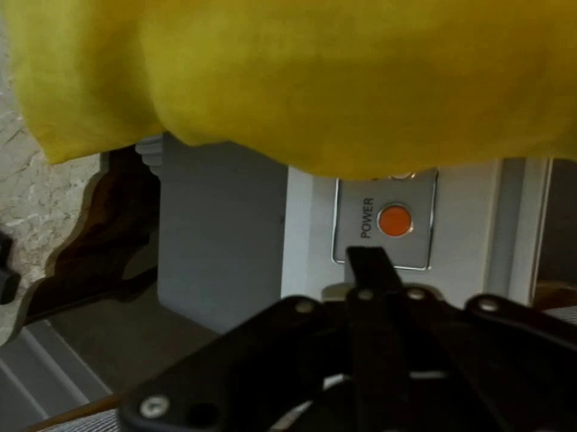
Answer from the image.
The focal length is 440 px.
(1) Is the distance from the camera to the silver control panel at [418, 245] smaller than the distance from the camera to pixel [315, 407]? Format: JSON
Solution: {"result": false}
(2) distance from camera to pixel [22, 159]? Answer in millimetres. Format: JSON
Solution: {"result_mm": 651}
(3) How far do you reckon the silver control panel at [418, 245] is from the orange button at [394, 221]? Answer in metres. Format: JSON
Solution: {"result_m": 0.017}
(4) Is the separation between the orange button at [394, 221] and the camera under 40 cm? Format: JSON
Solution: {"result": true}
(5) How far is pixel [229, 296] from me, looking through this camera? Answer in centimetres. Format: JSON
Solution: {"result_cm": 28.8}
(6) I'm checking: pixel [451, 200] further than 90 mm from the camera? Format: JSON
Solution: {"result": true}
